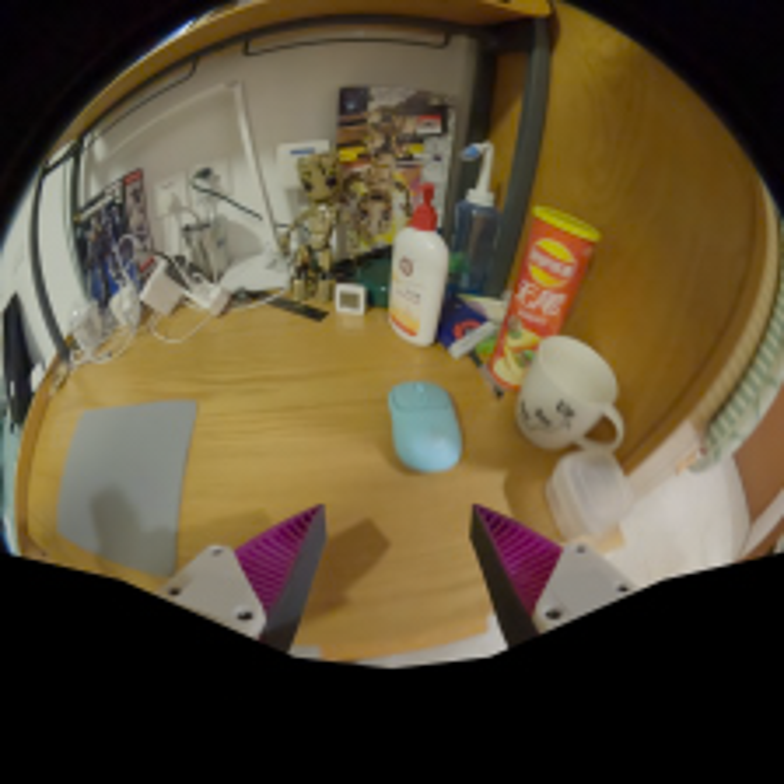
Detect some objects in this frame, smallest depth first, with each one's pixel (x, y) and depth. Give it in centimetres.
1. clear plastic container: [589, 495], 22.2 cm
2. red chip canister: [558, 253], 22.6 cm
3. blue computer mouse: [425, 425], 28.3 cm
4. white mug: [568, 386], 30.1 cm
5. white bottle: [418, 288], 33.6 cm
6. Groot figurine: [320, 173], 35.2 cm
7. white power adapter: [162, 292], 39.8 cm
8. clear plastic container: [474, 236], 39.9 cm
9. white power adapter: [208, 295], 40.2 cm
10. small white digital clock: [351, 299], 42.5 cm

